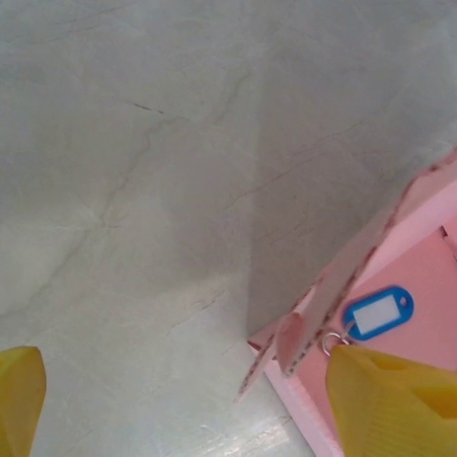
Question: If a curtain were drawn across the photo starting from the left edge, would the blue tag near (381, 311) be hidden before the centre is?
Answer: no

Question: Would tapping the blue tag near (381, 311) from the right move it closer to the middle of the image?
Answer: yes

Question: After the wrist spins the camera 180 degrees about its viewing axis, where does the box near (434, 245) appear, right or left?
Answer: left

